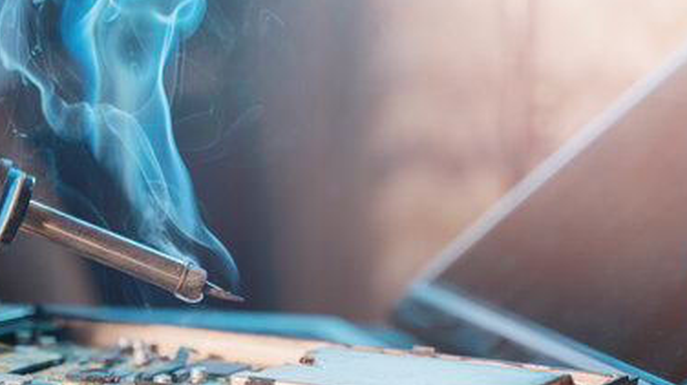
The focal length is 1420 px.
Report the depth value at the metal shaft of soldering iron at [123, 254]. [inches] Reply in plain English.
20.4 inches, roughly.
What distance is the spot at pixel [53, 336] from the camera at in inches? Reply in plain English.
Close to 26.9 inches.
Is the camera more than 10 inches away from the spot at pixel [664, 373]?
yes
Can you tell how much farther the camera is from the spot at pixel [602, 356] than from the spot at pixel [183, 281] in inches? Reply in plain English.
The gap is 6.1 inches.
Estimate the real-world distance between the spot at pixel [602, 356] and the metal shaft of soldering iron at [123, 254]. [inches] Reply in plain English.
Just about 10.6 inches.
